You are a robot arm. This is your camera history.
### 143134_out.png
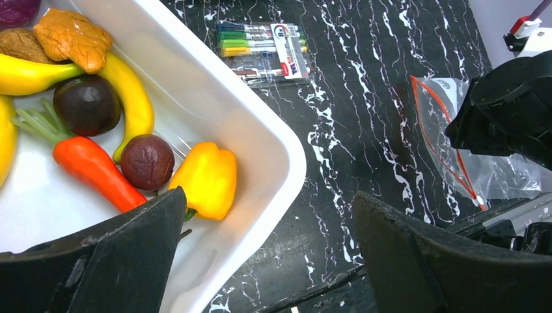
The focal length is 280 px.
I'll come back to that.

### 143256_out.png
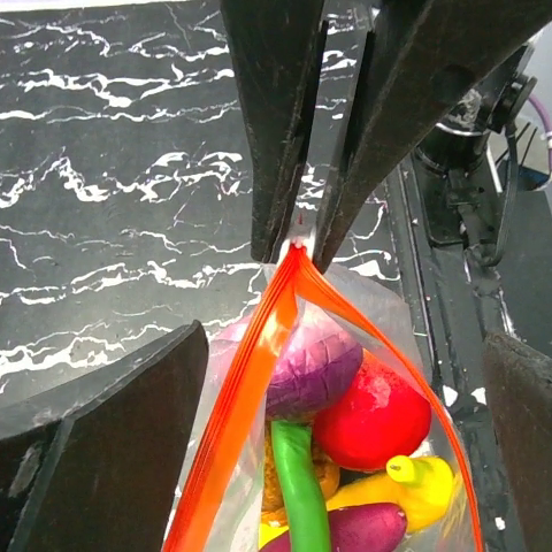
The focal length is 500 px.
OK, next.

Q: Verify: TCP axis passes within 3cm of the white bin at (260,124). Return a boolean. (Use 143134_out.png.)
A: false
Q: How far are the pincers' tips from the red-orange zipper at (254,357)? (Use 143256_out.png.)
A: around 2.8cm
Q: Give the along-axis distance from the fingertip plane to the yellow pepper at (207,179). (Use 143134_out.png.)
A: around 9.3cm
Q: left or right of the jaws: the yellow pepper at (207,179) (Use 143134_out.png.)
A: left
